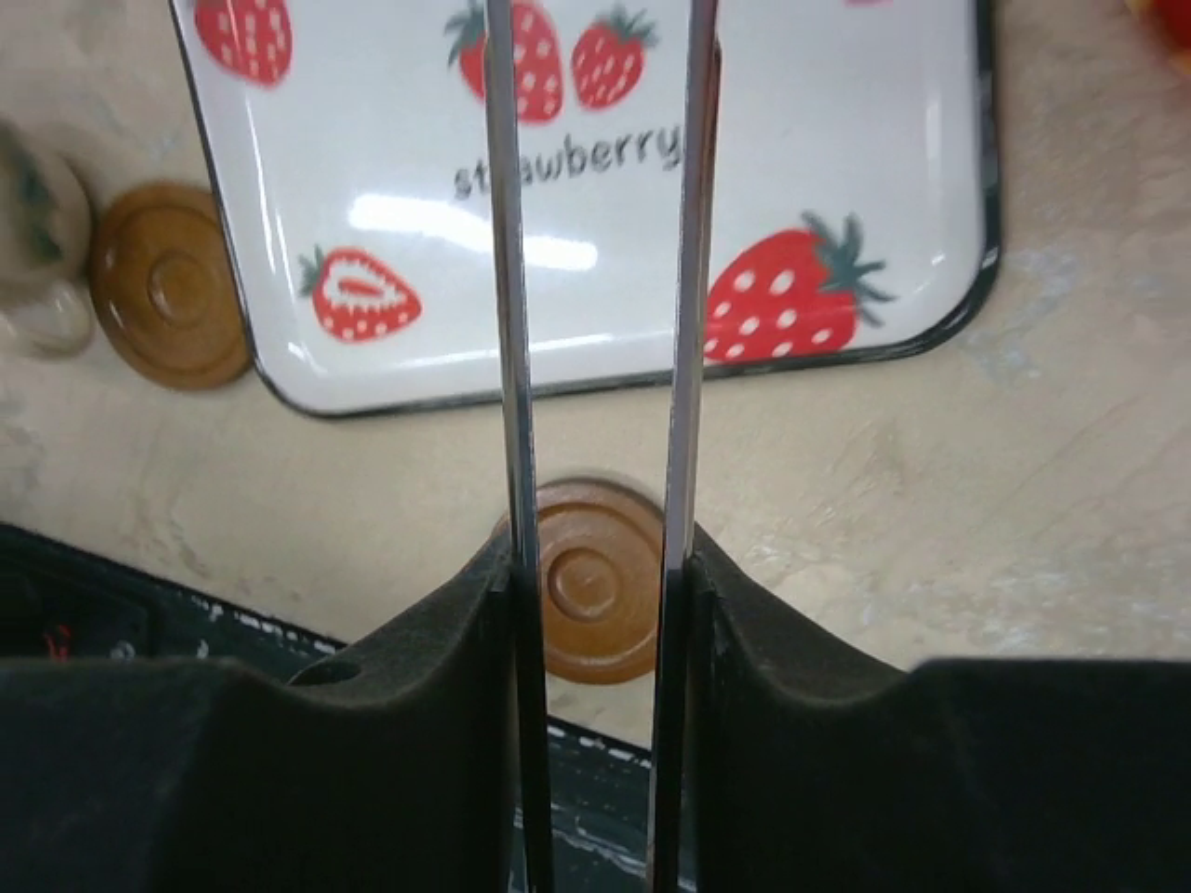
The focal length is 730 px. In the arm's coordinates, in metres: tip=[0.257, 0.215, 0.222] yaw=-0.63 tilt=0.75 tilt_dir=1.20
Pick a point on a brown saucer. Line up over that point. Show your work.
Brown saucer: pixel (162, 287)
Going straight down, the gripper lands at: (710, 414)
Gap right in the image ≈ -0.295 m
Gap up in the image ≈ 0.066 m
Image right, in the arm's axes = (cos(yaw), sin(yaw)) = (cos(-0.63), sin(-0.63)) = (0.808, -0.589)
Image up, in the arm's axes = (-sin(yaw), cos(yaw)) = (0.589, 0.808)
Move = gap right × image right + gap up × image up = -0.295 × (0.808, -0.589) + 0.066 × (0.589, 0.808) = (-0.199, 0.227) m
Goal = tip + move = (0.257, 0.215) + (-0.199, 0.227) = (0.058, 0.442) m
Distance to move = √((-0.199)² + 0.227²) = 0.302 m
Lined up to begin with (within 0.02 m)? 0.302 ≥ 0.02, so no
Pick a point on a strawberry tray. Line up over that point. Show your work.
Strawberry tray: pixel (858, 209)
Going straight down, the gripper lands at: (710, 414)
Gap right in the image ≈ 0.061 m
Gap up in the image ≈ 0.091 m
Image right, in the arm's axes = (cos(yaw), sin(yaw)) = (cos(-0.63), sin(-0.63)) = (0.808, -0.589)
Image up, in the arm's axes = (-sin(yaw), cos(yaw)) = (0.589, 0.808)
Move = gap right × image right + gap up × image up = 0.061 × (0.808, -0.589) + 0.091 × (0.589, 0.808) = (0.103, 0.038) m
Goal = tip + move = (0.257, 0.215) + (0.103, 0.038) = (0.360, 0.253) m
Distance to move = √(0.103² + 0.038²) = 0.110 m
Lined up to begin with (within 0.02 m)? 0.110 ≥ 0.02, so no
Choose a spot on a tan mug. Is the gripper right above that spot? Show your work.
Tan mug: pixel (43, 199)
Going straight down, the gripper lands at: (710, 414)
Gap right in the image ≈ -0.320 m
Gap up in the image ≈ 0.106 m
Image right, in the arm's axes = (cos(yaw), sin(yaw)) = (cos(-0.63), sin(-0.63)) = (0.808, -0.589)
Image up, in the arm's axes = (-sin(yaw), cos(yaw)) = (0.589, 0.808)
Move = gap right × image right + gap up × image up = -0.320 × (0.808, -0.589) + 0.106 × (0.589, 0.808) = (-0.196, 0.274) m
Goal = tip + move = (0.257, 0.215) + (-0.196, 0.274) = (0.061, 0.489) m
Distance to move = √((-0.196)² + 0.274²) = 0.337 m
Lined up (within 0.02 m)? 0.337 ≥ 0.02, so no
